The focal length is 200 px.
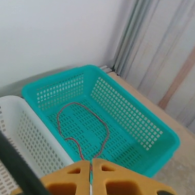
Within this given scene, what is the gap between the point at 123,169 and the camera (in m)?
0.080

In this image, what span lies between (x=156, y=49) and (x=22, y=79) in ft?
1.580

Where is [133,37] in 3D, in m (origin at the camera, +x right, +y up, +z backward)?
(0.138, 0.231, -0.773)

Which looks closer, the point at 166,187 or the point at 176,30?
the point at 166,187

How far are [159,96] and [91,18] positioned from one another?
0.397 m

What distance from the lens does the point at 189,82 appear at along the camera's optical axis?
27.68 inches

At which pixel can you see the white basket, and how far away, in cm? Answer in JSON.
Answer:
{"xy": [28, 126], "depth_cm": 45.9}

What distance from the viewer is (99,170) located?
7.9 centimetres

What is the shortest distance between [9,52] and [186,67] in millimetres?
564

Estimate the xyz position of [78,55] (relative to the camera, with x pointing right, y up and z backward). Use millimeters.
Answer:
(-71, 157, -754)

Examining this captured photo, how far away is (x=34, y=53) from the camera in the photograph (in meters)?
0.592

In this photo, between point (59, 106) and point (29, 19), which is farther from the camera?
point (59, 106)

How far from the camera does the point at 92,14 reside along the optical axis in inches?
25.83

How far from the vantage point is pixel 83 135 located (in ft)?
1.850

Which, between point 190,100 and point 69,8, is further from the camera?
point 190,100

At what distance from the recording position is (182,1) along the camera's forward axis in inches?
24.50

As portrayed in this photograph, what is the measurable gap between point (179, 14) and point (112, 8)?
22.1 cm

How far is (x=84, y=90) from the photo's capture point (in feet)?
2.194
